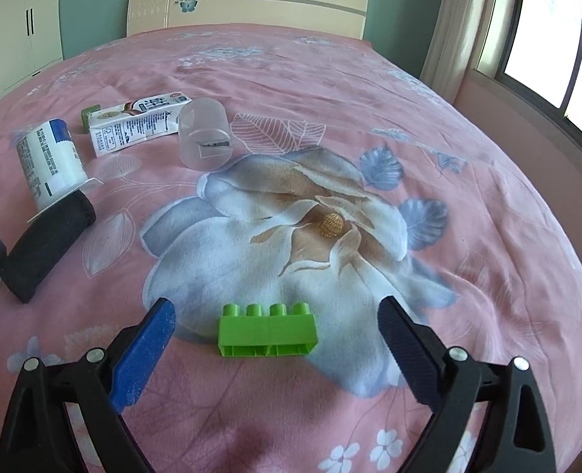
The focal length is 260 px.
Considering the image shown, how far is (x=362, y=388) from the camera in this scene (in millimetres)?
110

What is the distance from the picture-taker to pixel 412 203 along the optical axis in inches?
8.53

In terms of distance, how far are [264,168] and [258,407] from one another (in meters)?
0.18

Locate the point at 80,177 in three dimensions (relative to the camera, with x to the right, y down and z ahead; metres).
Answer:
(-0.146, -0.041, 0.134)

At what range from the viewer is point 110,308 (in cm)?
11.2

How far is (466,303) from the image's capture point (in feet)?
0.52

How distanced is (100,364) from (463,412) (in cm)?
10.5

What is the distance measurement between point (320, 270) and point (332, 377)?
2.61 inches

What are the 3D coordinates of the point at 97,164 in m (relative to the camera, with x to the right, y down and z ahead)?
(-0.191, -0.071, 0.198)

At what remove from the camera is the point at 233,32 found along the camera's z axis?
1.05 m

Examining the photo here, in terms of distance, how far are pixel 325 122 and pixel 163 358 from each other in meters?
0.29

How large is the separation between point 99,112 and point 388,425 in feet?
1.22

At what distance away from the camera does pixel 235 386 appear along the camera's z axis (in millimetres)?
104

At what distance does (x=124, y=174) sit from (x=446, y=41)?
6.316 feet

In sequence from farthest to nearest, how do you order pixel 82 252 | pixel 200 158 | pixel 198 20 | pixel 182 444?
1. pixel 198 20
2. pixel 200 158
3. pixel 82 252
4. pixel 182 444

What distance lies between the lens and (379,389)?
0.368 feet

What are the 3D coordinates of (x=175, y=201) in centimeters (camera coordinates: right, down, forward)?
(-8.2, -2.5, 17.2)

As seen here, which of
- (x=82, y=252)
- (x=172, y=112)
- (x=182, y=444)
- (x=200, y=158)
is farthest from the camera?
(x=172, y=112)

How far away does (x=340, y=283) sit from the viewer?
154 millimetres

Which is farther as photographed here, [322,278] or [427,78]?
[427,78]

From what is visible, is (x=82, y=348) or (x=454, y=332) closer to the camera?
(x=82, y=348)

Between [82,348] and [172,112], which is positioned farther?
[172,112]

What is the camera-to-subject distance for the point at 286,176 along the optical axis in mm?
208
